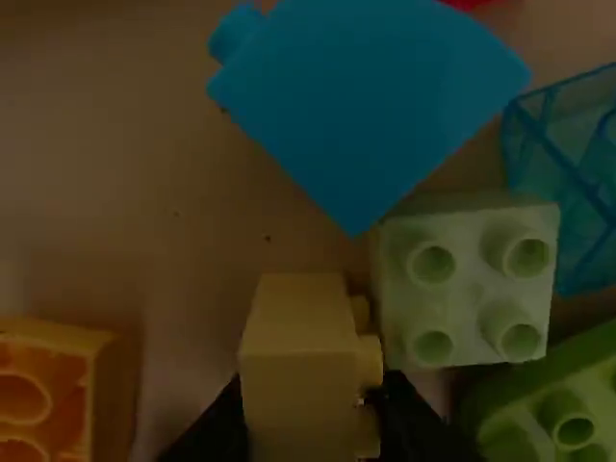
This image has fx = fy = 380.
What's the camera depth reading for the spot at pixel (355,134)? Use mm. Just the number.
52

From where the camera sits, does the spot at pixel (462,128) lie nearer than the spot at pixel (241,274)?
yes

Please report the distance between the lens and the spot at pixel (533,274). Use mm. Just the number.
70

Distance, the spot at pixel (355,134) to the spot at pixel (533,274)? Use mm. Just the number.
45

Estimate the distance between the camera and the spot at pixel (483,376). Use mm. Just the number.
91

